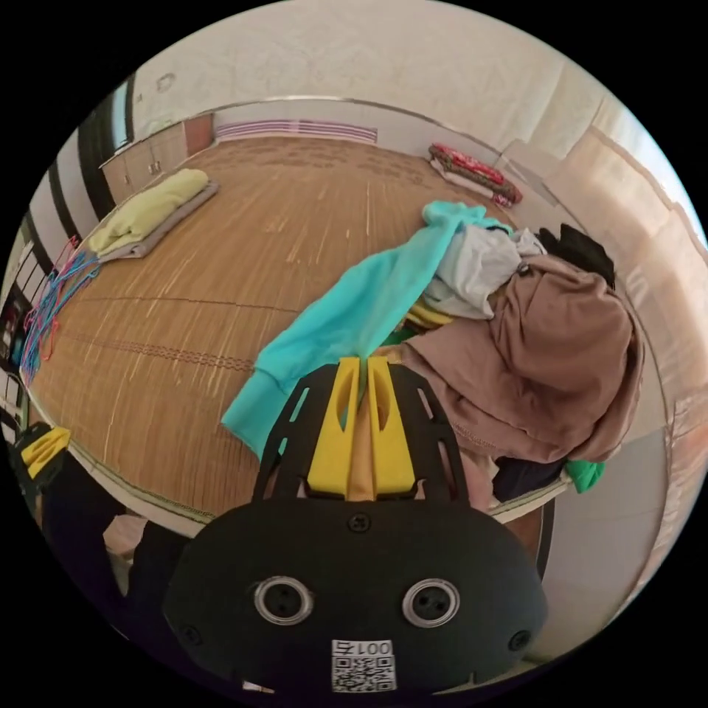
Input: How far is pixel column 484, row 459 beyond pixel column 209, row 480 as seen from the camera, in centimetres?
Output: 3.4 centimeters
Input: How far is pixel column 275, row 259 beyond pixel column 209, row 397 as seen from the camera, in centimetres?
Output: 11.3 centimeters
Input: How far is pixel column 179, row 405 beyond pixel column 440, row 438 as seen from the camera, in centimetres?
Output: 10.9 centimeters
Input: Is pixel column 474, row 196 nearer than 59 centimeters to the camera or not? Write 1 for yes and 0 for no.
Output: 0
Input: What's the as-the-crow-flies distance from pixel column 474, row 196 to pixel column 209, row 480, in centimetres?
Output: 139.1 centimeters
